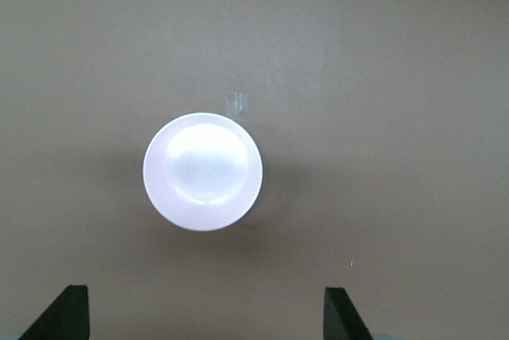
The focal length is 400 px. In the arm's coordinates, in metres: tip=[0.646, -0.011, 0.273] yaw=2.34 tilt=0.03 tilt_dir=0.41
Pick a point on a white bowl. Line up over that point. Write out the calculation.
White bowl: pixel (203, 160)
Spot straight below the gripper: (226, 170)
Offset right in the picture ≈ -0.026 m
Offset up in the picture ≈ 0.011 m
Picture right, in the arm's axes = (cos(yaw), sin(yaw)) = (cos(2.34), sin(2.34)) = (-0.696, 0.718)
Picture up, in the arm's axes = (-sin(yaw), cos(yaw)) = (-0.718, -0.696)
Move = offset right × picture right + offset up × picture up = -0.026 × (-0.696, 0.718) + 0.011 × (-0.718, -0.696) = (0.010, -0.026) m
Target = tip + move = (0.646, -0.011) + (0.010, -0.026) = (0.656, -0.037) m
Length of the move = √(0.010² + (-0.026)²) = 0.028 m
Lined up before the move (within 0.02 m)? 0.028 ≥ 0.02, so no
